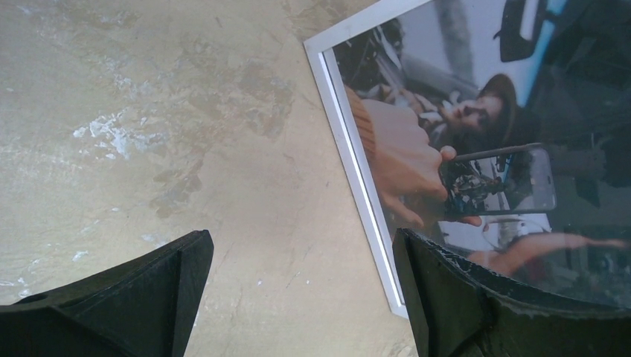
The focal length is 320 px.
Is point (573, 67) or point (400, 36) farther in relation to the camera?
point (400, 36)

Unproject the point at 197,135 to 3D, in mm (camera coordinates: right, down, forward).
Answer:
(-136, -51, 353)

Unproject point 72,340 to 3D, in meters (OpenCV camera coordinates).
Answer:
(-0.050, 0.032, 0.064)

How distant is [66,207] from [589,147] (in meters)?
0.459

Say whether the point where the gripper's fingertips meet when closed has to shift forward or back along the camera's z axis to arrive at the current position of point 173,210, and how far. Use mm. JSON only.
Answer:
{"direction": "forward", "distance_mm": 196}

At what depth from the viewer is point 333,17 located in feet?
1.437

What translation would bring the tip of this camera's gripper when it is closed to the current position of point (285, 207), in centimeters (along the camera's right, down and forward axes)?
(-3.7, 0.9, 26.6)

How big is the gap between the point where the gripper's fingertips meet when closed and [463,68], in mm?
246

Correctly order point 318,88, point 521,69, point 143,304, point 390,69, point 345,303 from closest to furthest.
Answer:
point 143,304
point 521,69
point 390,69
point 318,88
point 345,303

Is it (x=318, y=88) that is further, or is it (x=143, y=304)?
(x=318, y=88)

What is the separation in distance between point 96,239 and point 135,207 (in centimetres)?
4.5

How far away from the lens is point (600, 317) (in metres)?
0.044

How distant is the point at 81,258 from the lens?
30.3 cm

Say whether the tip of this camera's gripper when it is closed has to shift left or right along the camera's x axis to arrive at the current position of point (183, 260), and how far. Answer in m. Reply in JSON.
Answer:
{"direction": "left", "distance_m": 0.042}

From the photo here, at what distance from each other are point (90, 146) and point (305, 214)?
0.250 m

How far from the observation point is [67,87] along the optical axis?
0.955 ft

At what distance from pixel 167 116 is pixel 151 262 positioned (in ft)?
0.913

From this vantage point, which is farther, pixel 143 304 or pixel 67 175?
pixel 67 175

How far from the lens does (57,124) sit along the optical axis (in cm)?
28.9

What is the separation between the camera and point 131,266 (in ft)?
0.314

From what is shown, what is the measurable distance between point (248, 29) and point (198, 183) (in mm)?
190

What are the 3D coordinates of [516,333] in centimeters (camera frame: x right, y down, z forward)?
(3.9, 3.0, 6.2)

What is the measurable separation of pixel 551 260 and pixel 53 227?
18.67 inches

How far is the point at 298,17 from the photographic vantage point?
0.409 meters

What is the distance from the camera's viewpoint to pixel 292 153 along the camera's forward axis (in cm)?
41.5

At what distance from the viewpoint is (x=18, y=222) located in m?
0.279

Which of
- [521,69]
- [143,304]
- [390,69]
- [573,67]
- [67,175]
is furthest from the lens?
[390,69]
